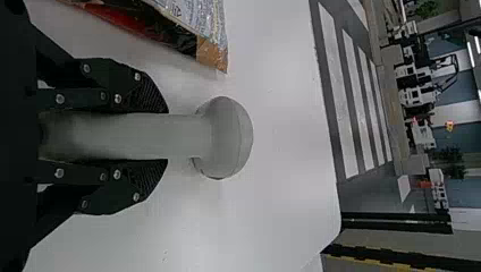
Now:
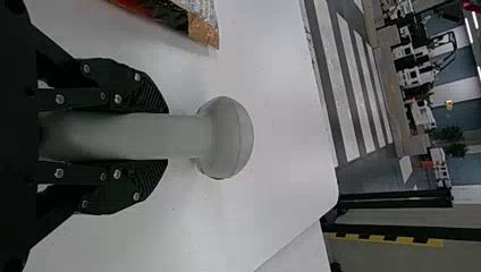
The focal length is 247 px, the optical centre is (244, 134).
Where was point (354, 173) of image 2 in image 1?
[352, 190]
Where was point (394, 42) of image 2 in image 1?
[397, 61]
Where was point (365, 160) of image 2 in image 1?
[364, 177]
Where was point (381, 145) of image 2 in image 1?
[380, 163]
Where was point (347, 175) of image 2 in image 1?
[345, 190]
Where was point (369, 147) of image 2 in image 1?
[368, 164]
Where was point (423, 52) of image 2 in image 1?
[426, 73]
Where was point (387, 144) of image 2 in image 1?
[386, 162]
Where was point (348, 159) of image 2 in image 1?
[347, 175]
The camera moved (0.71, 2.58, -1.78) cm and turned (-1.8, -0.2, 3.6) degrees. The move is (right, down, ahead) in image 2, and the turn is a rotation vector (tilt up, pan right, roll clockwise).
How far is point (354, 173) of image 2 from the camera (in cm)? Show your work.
Same point in image 1: (352, 190)
Lens distortion: small
Without the rotation = (352, 190) rotated by (1.8, 0.2, -3.6) degrees = (355, 175)
Shift in y = 175 − 173 = 2 px, too small to triangulate
Depth ≈ 304.6 cm
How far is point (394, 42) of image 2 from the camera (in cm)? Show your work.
Same point in image 1: (397, 61)
Lens distortion: small
Without the rotation = (397, 61) rotated by (1.8, 0.2, -3.6) degrees = (395, 43)
Shift in x = 395 − 394 = 1 px, too small to triangulate
Depth ≈ 576.9 cm
